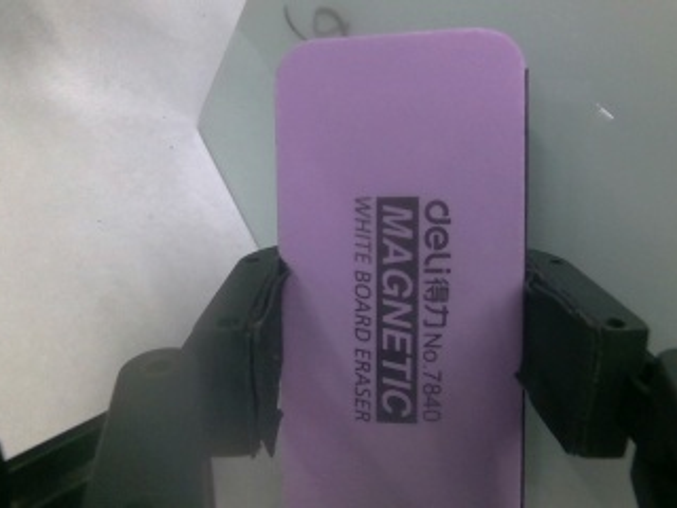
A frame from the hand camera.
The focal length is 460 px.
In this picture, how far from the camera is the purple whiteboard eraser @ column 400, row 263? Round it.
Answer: 8 centimeters
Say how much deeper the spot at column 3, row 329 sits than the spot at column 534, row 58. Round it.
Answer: 5 centimeters
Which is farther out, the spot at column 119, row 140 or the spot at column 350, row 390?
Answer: the spot at column 119, row 140
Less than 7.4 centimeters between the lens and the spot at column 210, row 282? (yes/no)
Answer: no
